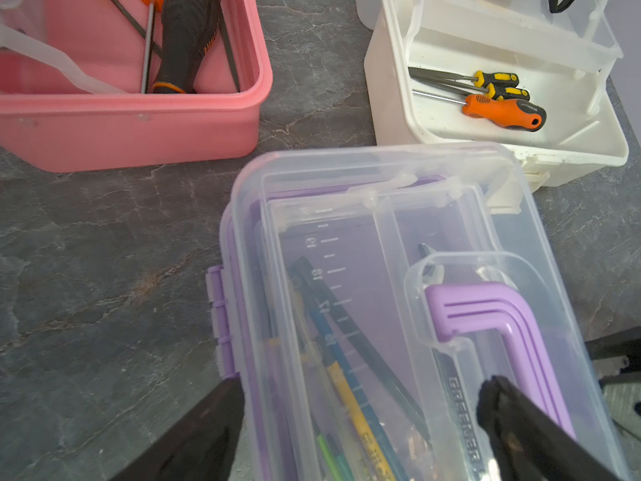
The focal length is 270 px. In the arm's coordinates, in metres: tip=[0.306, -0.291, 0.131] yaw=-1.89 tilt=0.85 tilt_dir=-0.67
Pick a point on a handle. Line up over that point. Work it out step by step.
Handle: pixel (491, 306)
Where the gripper would land: (300, 362)
Offset right in the image ≈ 0.057 m
Offset up in the image ≈ 0.028 m
Image right, in the arm's axes = (cos(yaw), sin(yaw)) = (cos(-1.89), sin(-1.89)) = (-0.314, -0.949)
Image up, in the arm's axes = (-sin(yaw), cos(yaw)) = (0.949, -0.314)
Move = offset right × image right + offset up × image up = 0.057 × (-0.314, -0.949) + 0.028 × (0.949, -0.314) = (0.009, -0.063) m
New position = tip + move = (0.306, -0.291) + (0.009, -0.063) = (0.315, -0.354) m
Length of the move = √(0.009² + (-0.063)²) = 0.064 m
Lined up already (within 0.02 m)? 0.064 ≥ 0.02, so no
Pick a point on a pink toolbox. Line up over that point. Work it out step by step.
Pink toolbox: pixel (112, 126)
Where the gripper would land: (300, 362)
Offset right in the image ≈ -0.117 m
Offset up in the image ≈ 0.119 m
Image right, in the arm's axes = (cos(yaw), sin(yaw)) = (cos(-1.89), sin(-1.89)) = (-0.314, -0.949)
Image up, in the arm's axes = (-sin(yaw), cos(yaw)) = (0.949, -0.314)
Move = offset right × image right + offset up × image up = -0.117 × (-0.314, -0.949) + 0.119 × (0.949, -0.314) = (0.150, 0.074) m
New position = tip + move = (0.306, -0.291) + (0.150, 0.074) = (0.456, -0.217) m
Length of the move = √(0.150² + 0.074²) = 0.167 m
Lined up already (within 0.02 m)? 0.167 ≥ 0.02, so no
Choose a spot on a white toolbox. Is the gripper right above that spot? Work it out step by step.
White toolbox: pixel (390, 105)
Where the gripper would land: (300, 362)
Offset right in the image ≈ 0.056 m
Offset up in the image ≈ 0.189 m
Image right, in the arm's axes = (cos(yaw), sin(yaw)) = (cos(-1.89), sin(-1.89)) = (-0.314, -0.949)
Image up, in the arm's axes = (-sin(yaw), cos(yaw)) = (0.949, -0.314)
Move = offset right × image right + offset up × image up = 0.056 × (-0.314, -0.949) + 0.189 × (0.949, -0.314) = (0.162, -0.112) m
New position = tip + move = (0.306, -0.291) + (0.162, -0.112) = (0.468, -0.403) m
Length of the move = √(0.162² + (-0.112)²) = 0.197 m
Lined up (within 0.02 m)? 0.197 ≥ 0.02, so no
